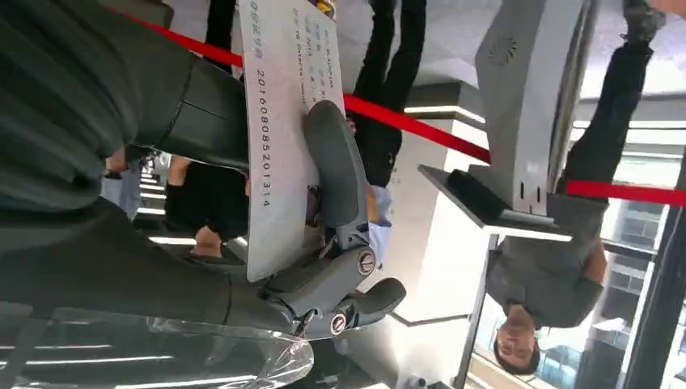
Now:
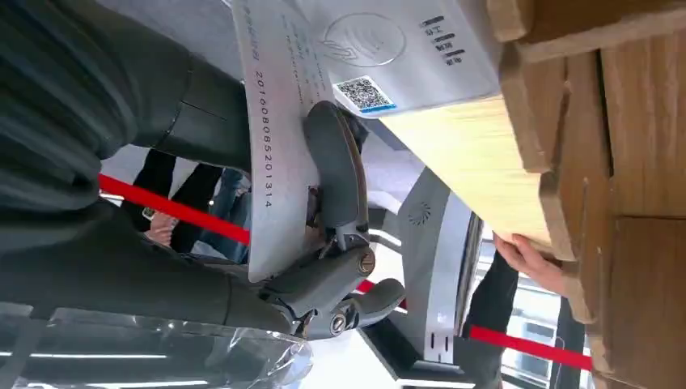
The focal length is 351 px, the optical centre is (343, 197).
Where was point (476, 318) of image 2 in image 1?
[574, 173]
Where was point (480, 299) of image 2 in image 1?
[578, 152]
